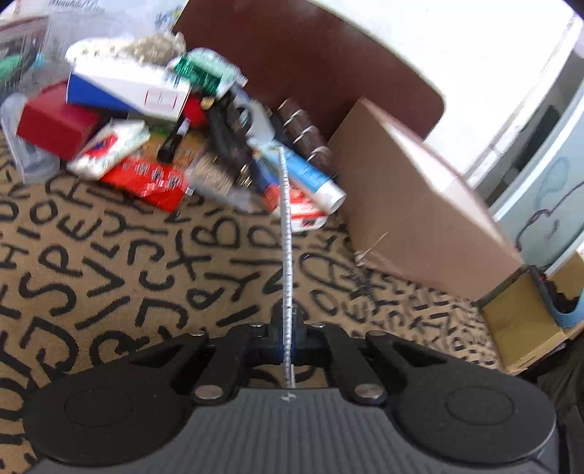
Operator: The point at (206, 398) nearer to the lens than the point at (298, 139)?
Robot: yes
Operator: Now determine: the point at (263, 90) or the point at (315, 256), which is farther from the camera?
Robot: the point at (263, 90)
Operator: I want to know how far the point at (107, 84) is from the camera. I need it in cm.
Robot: 16.3cm
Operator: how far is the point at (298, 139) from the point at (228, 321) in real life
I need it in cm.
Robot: 27.5cm
